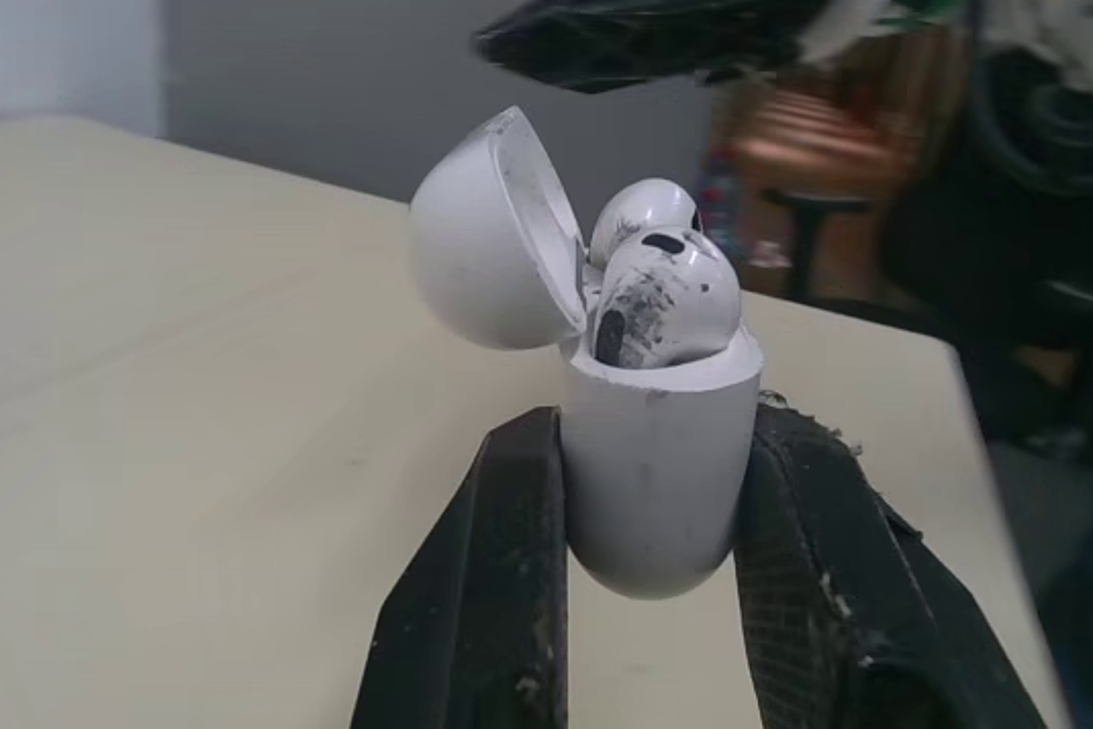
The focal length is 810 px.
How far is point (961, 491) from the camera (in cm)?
39.0
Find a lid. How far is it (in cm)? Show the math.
Location: (477, 235)
Edge pixels: (454, 149), (534, 348)
Size in pixels = sqrt((534 - 454)^2 + (348 - 149)^2) = 214 px
Real size: about 2.1 cm
Distance from the camera = focal length * real size / size in pixels = 810 * 2.1 / 214 = 7.9 cm
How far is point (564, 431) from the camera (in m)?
0.082
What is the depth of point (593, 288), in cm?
8.0
